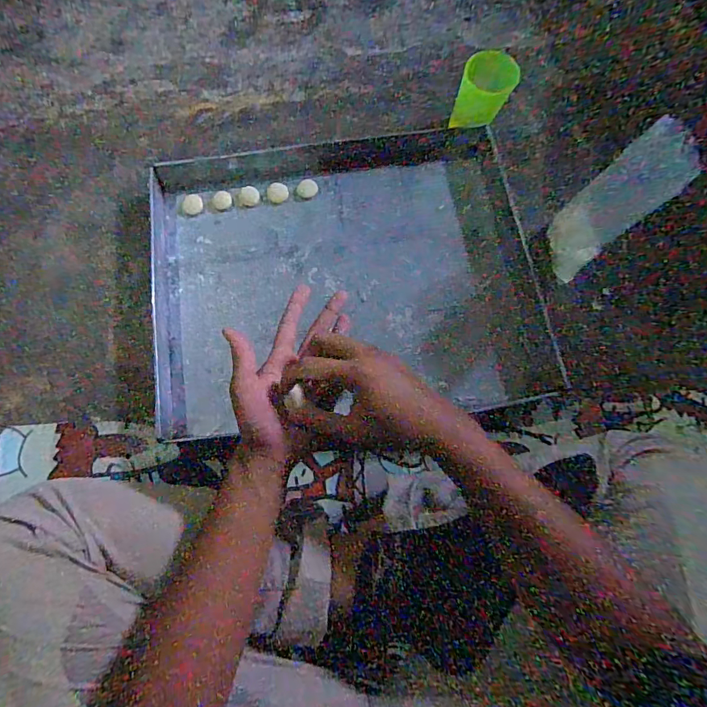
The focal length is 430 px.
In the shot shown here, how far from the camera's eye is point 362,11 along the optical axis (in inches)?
30.46

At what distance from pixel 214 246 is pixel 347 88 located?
1.150 feet

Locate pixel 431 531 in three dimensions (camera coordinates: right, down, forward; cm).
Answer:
(7.8, 18.3, 46.1)

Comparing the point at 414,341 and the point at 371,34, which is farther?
the point at 371,34

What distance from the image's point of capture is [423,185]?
0.659 meters

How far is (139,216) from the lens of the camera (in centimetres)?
63.8

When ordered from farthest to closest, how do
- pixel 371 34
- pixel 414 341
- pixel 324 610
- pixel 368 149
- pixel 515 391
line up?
pixel 371 34
pixel 368 149
pixel 414 341
pixel 515 391
pixel 324 610

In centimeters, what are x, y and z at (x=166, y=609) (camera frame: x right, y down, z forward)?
(-17.2, 23.4, 38.0)

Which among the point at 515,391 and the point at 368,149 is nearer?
the point at 515,391

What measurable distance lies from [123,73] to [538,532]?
910 millimetres

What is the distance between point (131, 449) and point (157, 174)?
0.415 meters

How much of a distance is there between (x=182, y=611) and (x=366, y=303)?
1.434ft

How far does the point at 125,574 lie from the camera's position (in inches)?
14.95

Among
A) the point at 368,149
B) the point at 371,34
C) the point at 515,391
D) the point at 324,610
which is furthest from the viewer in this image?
the point at 371,34

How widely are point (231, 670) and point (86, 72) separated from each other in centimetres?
90.4

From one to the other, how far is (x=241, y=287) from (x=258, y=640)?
1.447ft

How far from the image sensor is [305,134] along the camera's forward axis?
68.4 centimetres

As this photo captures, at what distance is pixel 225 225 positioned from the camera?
2.125 feet

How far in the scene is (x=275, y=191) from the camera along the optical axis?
668mm

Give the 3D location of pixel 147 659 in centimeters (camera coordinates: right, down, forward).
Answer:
(-17.8, 26.4, 35.7)

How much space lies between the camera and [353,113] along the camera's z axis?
695mm

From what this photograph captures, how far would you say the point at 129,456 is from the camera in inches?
21.61
